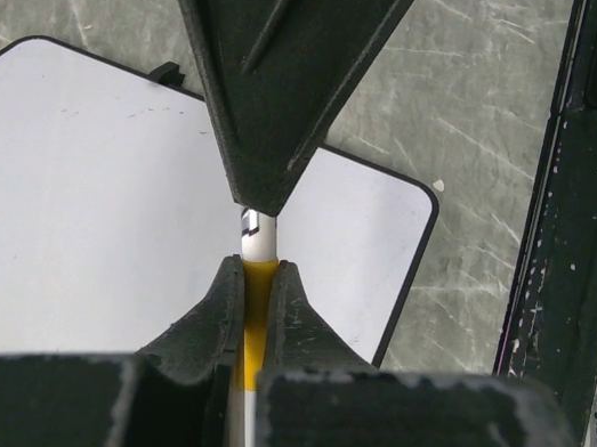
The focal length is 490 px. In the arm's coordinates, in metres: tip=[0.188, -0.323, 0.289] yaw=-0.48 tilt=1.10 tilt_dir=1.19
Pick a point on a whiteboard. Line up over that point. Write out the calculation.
Whiteboard: at (24, 228)
Going straight down, the gripper lands at: (332, 296)
Offset right in the picture ≈ -0.208 m
Offset up in the picture ≈ 0.044 m
Picture right, in the arm's axes = (cos(yaw), sin(yaw)) = (cos(-0.48), sin(-0.48)) = (0.887, -0.462)
Picture up, in the arm's axes = (-sin(yaw), cos(yaw)) = (0.462, 0.887)
Move = offset right × picture right + offset up × picture up = -0.208 × (0.887, -0.462) + 0.044 × (0.462, 0.887) = (-0.164, 0.135) m
Goal = tip + move = (0.188, -0.323) + (-0.164, 0.135) = (0.024, -0.188) m
Length of the move = √((-0.164)² + 0.135²) = 0.212 m
Lined up to begin with (within 0.02 m)? 0.212 ≥ 0.02, so no
